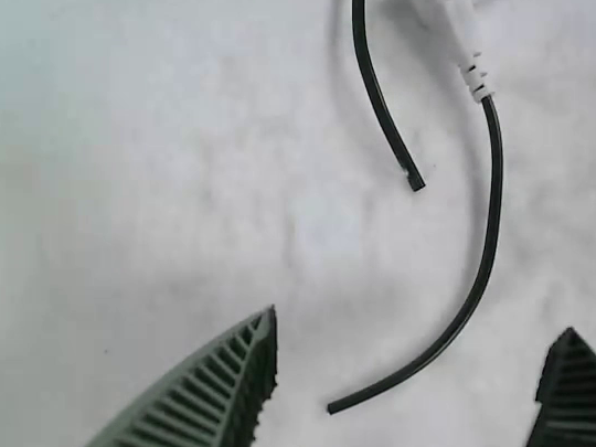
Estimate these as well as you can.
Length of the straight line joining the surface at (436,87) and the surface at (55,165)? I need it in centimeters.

Just about 14.7 centimeters.

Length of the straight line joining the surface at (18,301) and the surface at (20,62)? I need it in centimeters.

Just about 9.9 centimeters.

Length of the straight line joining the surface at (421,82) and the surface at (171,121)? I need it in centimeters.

Just about 9.6 centimeters.

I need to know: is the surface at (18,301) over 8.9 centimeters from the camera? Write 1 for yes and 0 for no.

1

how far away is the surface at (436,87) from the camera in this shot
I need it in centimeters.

Approximately 18.6 centimeters.

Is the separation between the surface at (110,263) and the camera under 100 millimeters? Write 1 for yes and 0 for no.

0

